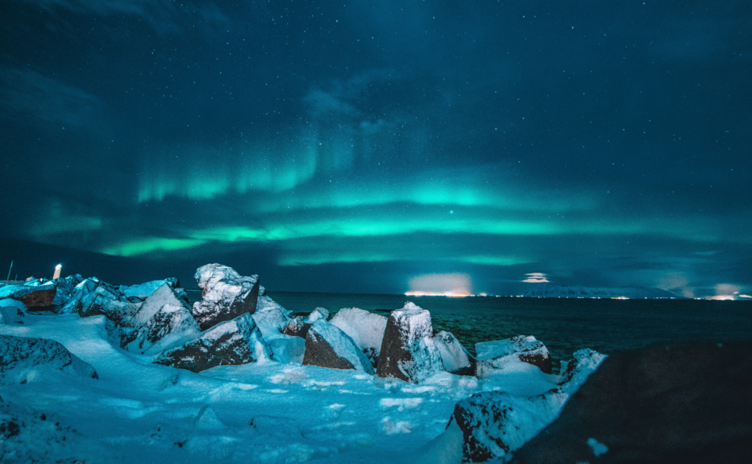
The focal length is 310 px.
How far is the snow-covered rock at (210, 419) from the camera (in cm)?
310.4
